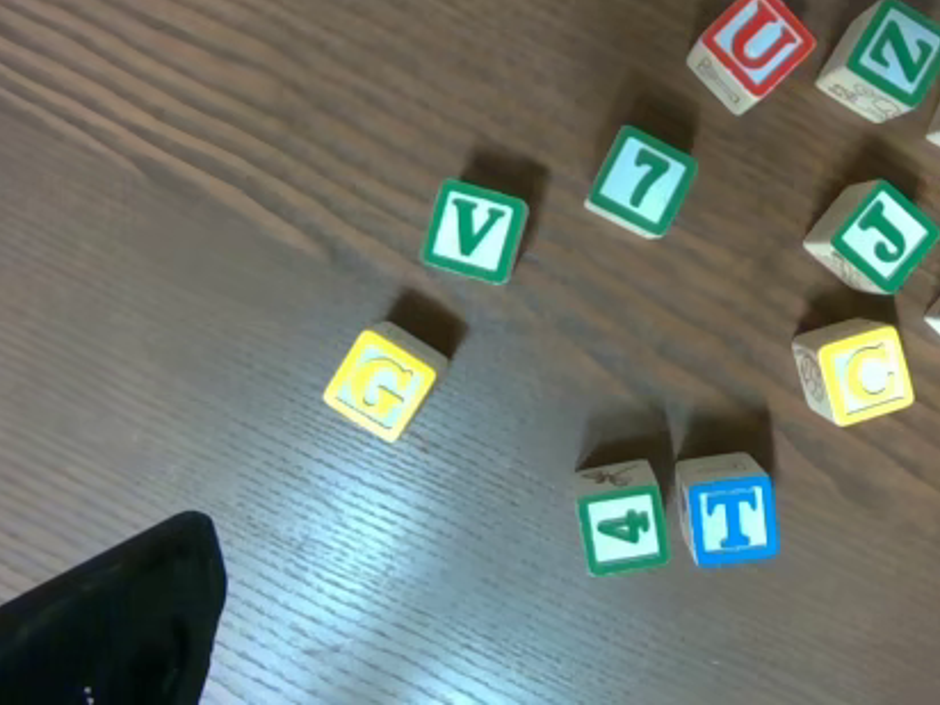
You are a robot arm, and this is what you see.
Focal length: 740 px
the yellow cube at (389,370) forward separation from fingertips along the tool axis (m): 0.15
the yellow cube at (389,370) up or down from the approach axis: down
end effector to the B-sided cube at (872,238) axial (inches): 7
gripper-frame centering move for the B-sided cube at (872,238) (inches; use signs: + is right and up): (4, -1)
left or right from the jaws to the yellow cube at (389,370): left
